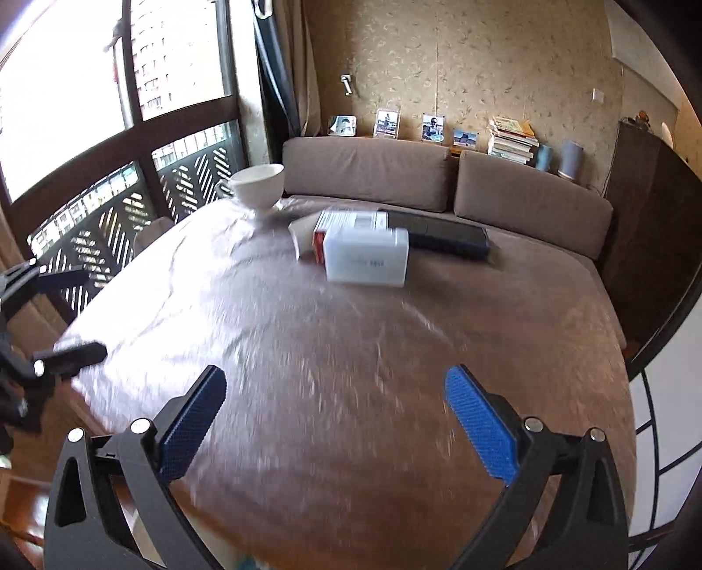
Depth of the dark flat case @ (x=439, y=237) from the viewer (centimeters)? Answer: Approx. 29.8 centimeters.
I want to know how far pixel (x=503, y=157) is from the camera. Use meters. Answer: Approx. 1.095 meters.
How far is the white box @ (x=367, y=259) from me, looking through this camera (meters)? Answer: Approx. 0.253 meters.
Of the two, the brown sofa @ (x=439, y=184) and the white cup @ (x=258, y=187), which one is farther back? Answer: The brown sofa.
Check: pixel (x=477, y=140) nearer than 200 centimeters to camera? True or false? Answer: True.
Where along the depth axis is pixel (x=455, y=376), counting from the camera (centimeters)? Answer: Approx. 10.2 centimeters.
